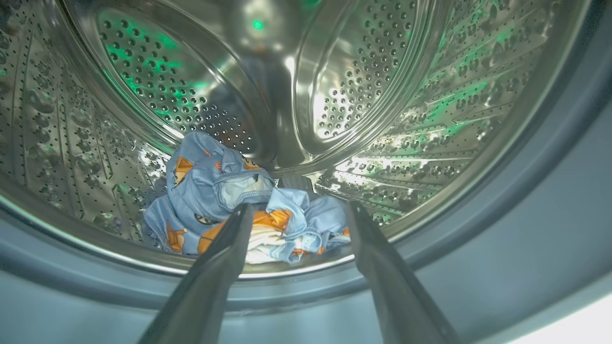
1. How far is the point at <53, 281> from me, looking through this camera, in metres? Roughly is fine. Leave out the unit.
0.12
